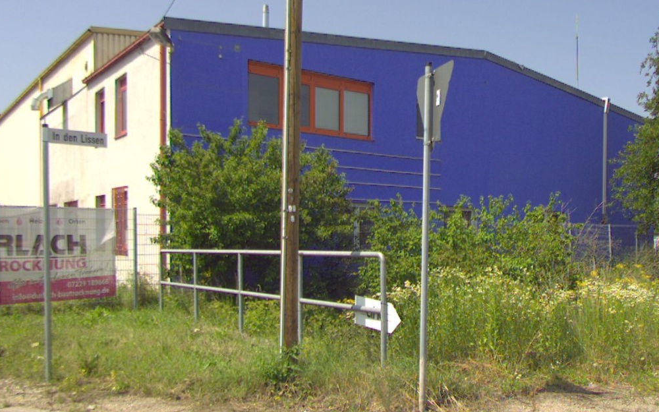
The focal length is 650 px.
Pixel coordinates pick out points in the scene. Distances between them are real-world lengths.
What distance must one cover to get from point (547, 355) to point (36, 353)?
5886mm

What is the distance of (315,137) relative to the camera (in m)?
18.1

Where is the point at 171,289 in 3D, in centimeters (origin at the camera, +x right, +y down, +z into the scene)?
(-325, 166, 1357)

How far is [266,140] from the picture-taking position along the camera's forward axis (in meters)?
15.0

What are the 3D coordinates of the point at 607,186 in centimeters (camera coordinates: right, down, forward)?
(1110, -75, 2566)

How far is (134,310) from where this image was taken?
1235 centimetres

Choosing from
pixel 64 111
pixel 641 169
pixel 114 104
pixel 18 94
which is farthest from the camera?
pixel 18 94

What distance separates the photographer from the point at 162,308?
1225 cm

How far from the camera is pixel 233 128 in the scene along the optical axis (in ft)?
49.3

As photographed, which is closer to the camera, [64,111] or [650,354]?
[650,354]

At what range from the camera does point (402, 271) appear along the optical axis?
1329 centimetres

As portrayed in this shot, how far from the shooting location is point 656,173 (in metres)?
23.0

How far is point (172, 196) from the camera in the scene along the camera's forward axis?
48.0ft

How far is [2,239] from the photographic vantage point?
1222 centimetres

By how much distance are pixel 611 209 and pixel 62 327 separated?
22.3 metres

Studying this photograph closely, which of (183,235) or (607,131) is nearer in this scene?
(183,235)

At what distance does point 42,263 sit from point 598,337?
9.93 metres

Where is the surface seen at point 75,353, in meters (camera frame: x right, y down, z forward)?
(-2.89, 1.62, 7.54)

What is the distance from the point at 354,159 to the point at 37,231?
8935 millimetres

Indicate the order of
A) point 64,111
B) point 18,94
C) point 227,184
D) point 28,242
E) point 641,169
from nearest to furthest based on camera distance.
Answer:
point 28,242, point 227,184, point 641,169, point 64,111, point 18,94

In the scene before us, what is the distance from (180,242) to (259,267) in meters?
2.13

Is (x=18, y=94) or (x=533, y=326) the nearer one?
(x=533, y=326)

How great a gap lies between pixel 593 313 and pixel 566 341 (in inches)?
24.8
